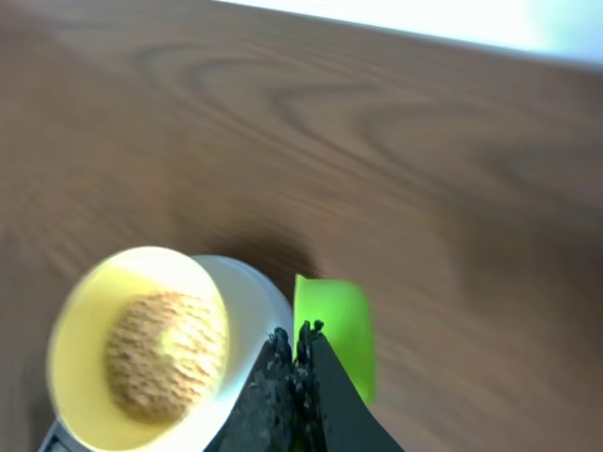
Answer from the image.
For this image, is the camera closer to pixel (292,62) or not, when compared with pixel (466,264)? Answer yes or no.
No
Compute the depth of pixel (415,139) in camera coordinates.
33.6 cm
need distance pixel (292,62) to pixel (415,139)
15.2 cm
How far back from the lens is pixel (452,264)?
29.2 cm
